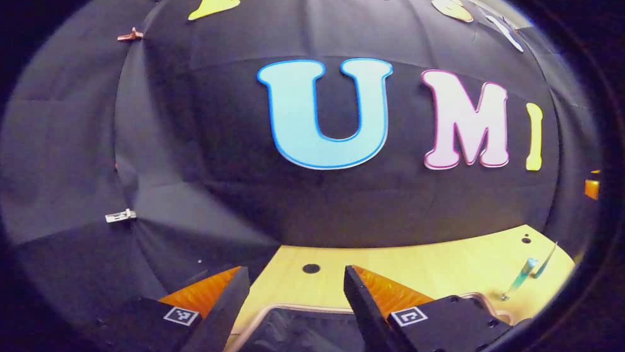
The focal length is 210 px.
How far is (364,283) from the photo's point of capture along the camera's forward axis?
0.106m

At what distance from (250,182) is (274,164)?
0.094 meters

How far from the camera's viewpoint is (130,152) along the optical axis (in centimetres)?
40.3

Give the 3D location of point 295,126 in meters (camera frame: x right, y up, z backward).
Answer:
(-0.042, 0.138, -0.487)

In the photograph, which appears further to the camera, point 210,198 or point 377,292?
point 210,198

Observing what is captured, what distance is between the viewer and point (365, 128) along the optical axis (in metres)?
0.481

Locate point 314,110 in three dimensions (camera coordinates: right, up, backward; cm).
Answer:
(0.6, 18.2, -47.3)

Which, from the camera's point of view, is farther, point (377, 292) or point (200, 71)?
point (200, 71)

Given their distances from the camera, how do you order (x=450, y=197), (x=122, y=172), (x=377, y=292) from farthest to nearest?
1. (x=450, y=197)
2. (x=122, y=172)
3. (x=377, y=292)

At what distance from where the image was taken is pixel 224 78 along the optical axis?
1.455 ft

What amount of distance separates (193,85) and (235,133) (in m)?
0.212

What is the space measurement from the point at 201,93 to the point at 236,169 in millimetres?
268

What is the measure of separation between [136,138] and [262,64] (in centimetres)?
43.3

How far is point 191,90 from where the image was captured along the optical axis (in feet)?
1.466

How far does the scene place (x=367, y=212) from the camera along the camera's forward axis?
22.23 inches

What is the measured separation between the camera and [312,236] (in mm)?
614

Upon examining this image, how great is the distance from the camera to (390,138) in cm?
49.0
